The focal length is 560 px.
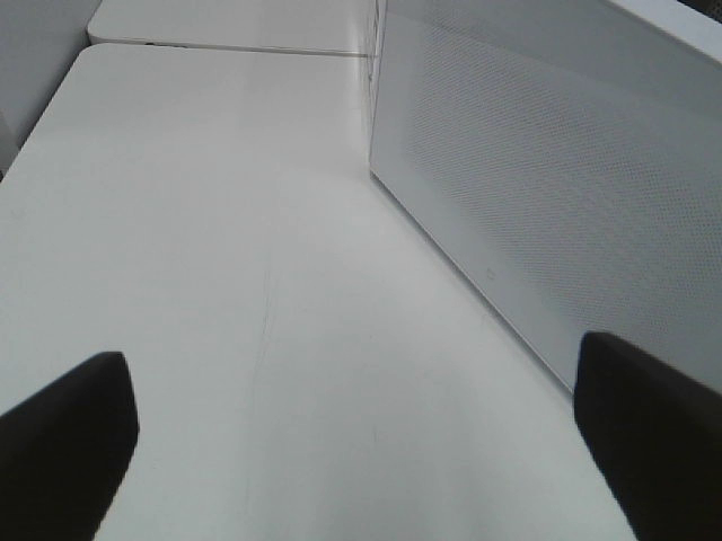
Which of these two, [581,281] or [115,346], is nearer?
[581,281]

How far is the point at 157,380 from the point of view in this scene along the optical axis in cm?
39.0

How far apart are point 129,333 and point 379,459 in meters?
0.21

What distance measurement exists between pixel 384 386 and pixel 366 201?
0.19 metres

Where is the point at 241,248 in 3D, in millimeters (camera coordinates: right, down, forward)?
(-101, 2, 479)

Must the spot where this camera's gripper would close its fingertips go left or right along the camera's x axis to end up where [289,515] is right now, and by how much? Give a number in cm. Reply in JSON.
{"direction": "left", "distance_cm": 4.1}

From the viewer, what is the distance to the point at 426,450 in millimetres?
364

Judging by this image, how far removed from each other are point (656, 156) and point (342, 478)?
0.26 m

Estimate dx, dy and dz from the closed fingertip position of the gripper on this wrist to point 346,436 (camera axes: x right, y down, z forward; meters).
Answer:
(-0.008, 0.094, 0.247)

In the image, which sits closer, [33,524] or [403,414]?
[33,524]

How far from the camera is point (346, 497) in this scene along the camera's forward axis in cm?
34.2

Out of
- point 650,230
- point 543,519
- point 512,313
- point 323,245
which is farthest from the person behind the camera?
point 323,245

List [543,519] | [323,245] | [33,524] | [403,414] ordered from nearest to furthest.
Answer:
[33,524]
[543,519]
[403,414]
[323,245]

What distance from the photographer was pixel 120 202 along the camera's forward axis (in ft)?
1.68

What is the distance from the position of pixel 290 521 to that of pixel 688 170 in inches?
11.27

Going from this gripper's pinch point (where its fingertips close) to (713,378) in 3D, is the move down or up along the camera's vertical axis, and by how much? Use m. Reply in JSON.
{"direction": "down", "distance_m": 0.037}

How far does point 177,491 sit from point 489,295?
0.866 ft

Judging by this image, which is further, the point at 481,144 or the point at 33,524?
the point at 481,144

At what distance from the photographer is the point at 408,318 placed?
1.429ft

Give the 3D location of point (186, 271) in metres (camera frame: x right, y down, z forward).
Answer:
(-0.142, 0.021, 0.460)

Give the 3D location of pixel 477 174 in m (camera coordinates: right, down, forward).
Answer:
(0.087, -0.052, 0.407)

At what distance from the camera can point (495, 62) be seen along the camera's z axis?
0.35 m

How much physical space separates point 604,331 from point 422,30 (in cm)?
24.4

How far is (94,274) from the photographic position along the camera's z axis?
0.45 meters

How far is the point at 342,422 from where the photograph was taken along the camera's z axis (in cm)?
37.5

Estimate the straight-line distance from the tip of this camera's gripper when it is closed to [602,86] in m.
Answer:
0.24

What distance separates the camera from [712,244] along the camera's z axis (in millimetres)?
268
